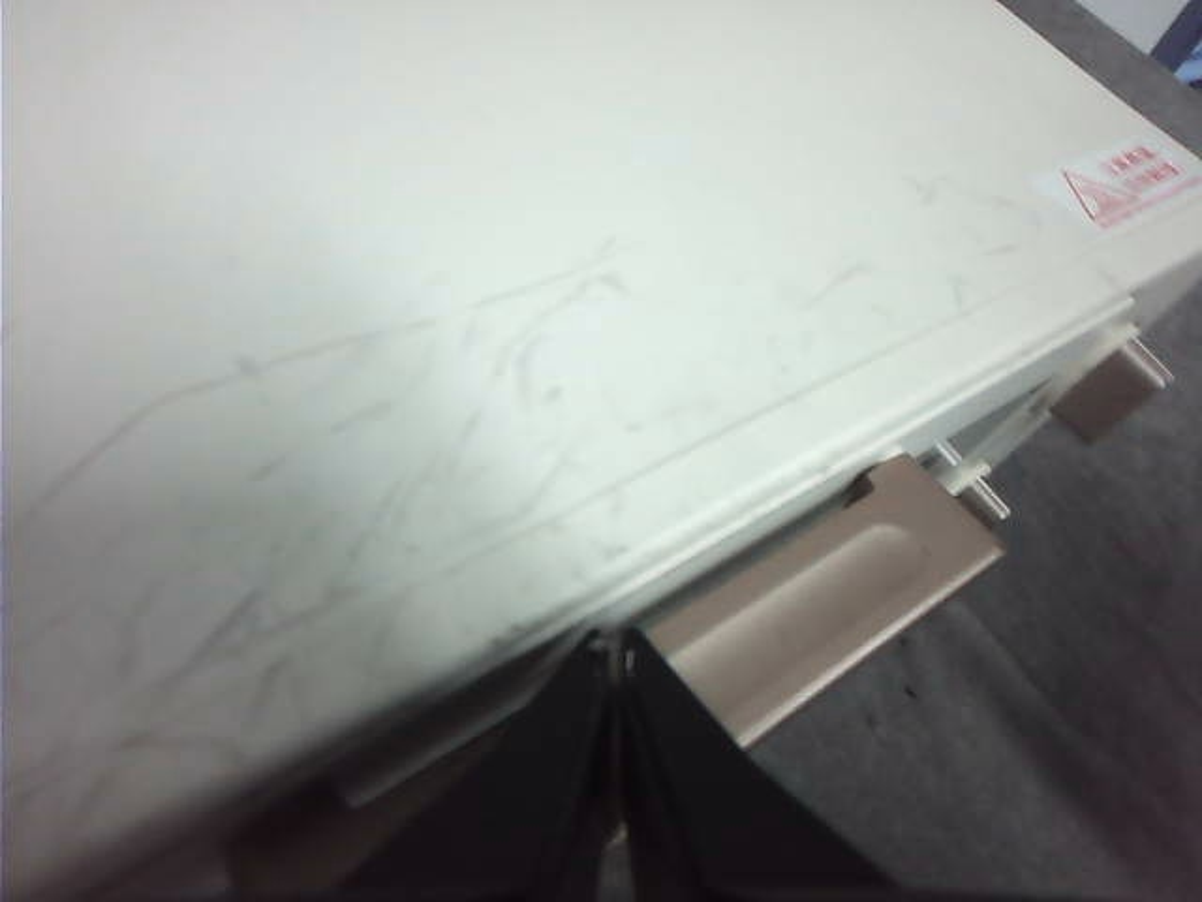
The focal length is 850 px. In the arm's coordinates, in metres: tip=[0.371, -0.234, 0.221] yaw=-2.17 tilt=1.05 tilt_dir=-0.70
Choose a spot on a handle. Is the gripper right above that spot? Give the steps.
Handle: pixel (836, 600)
Going straight down, the gripper lands at: (615, 624)
Error right in the picture ~ 0.038 m
Error up in the picture ~ 0.009 m
Picture right, in the arm's axes = (cos(yaw), sin(yaw)) = (cos(-2.17), sin(-2.17)) = (-0.564, -0.826)
Picture up, in the arm's axes = (-sin(yaw), cos(yaw)) = (0.826, -0.564)
Move = error right * picture right + error up * picture up = 0.038 * (-0.564, -0.826) + 0.009 * (0.826, -0.564) = (-0.014, -0.036) m
Target = tip + move = (0.371, -0.234) + (-0.014, -0.036) = (0.357, -0.270) m
Distance to move = sqrt((-0.014)**2 + (-0.036)**2) = 0.039 m
Lined up (within 0.02 m)? 0.039 >= 0.02, so no
